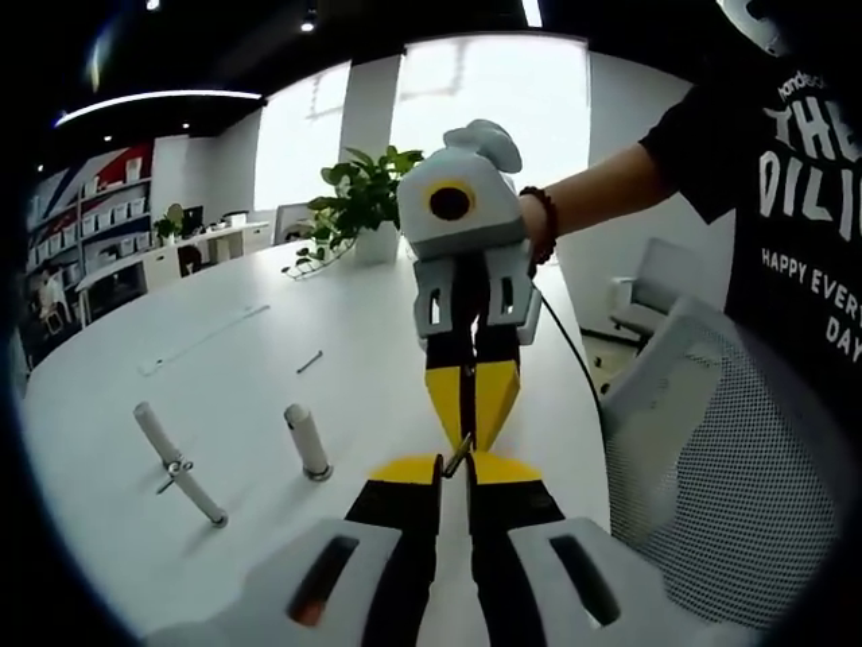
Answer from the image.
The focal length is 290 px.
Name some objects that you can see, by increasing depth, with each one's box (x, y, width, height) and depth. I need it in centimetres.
- white cylindrical rod: [284, 404, 49, 77]; 16.7 cm
- dark beaded bracelet: [520, 186, 39, 78]; 24.4 cm
- green potted plant: [298, 146, 126, 120]; 71.4 cm
- gray mesh office chair: [609, 237, 94, 105]; 157.2 cm

